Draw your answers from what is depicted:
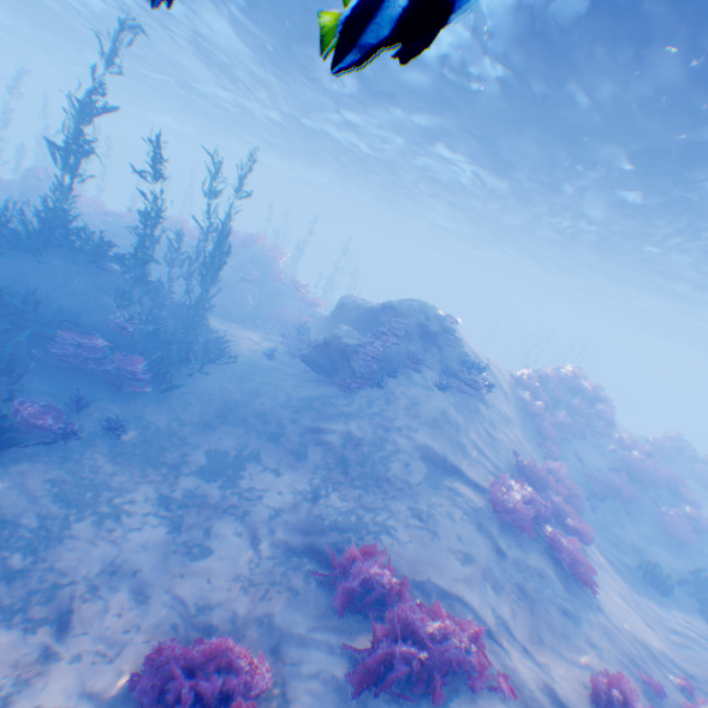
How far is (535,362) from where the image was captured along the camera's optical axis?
46.3 metres

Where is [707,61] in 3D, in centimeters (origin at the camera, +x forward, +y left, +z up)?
(916, -861, 710)

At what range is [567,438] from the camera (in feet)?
56.3

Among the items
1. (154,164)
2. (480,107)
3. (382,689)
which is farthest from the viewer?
(480,107)

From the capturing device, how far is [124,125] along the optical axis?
6618cm

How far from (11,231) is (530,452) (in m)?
17.7

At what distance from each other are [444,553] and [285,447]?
464 cm

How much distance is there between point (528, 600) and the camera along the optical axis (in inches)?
316

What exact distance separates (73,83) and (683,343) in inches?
3318

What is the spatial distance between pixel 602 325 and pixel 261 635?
7663 centimetres

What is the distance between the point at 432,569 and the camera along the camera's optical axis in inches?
313

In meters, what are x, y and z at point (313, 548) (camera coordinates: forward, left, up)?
(7.91, 0.83, -3.98)

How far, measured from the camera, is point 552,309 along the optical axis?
7539 cm

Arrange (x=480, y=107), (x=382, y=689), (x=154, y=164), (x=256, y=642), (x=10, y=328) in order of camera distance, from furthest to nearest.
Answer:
(x=480, y=107), (x=154, y=164), (x=10, y=328), (x=256, y=642), (x=382, y=689)

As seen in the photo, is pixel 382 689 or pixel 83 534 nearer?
pixel 382 689

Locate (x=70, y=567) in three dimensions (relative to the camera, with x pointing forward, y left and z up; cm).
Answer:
(666, 482, -364)

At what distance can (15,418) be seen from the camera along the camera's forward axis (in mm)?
7761

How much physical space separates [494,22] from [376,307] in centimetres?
960

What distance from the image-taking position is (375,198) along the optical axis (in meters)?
40.8

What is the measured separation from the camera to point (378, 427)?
11139 millimetres

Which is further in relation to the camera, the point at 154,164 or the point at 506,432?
the point at 506,432

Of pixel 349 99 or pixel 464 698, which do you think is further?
pixel 349 99

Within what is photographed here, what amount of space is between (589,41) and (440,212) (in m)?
25.3
